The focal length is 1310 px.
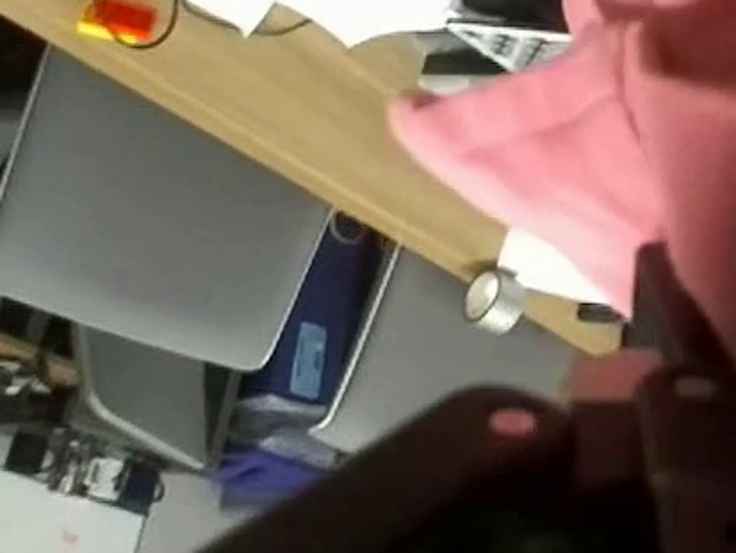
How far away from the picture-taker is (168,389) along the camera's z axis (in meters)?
2.397

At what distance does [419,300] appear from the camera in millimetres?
2192

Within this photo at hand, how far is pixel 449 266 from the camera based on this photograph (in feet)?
6.744

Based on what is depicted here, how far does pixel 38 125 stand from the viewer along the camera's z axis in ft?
5.906

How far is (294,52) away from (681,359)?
54.46 inches

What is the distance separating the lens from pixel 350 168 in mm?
1762

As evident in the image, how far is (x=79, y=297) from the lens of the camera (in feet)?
5.954

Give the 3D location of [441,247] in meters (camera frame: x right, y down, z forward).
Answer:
(0.112, -0.046, 1.971)

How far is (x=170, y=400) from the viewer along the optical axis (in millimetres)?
2397

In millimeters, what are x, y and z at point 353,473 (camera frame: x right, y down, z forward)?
(-1, 17, 114)

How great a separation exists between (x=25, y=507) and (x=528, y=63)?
2.896 metres

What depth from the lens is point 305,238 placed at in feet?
6.339

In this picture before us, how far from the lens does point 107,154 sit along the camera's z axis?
1831mm

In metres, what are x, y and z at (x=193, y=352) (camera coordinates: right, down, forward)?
(-0.241, 0.103, 1.870)
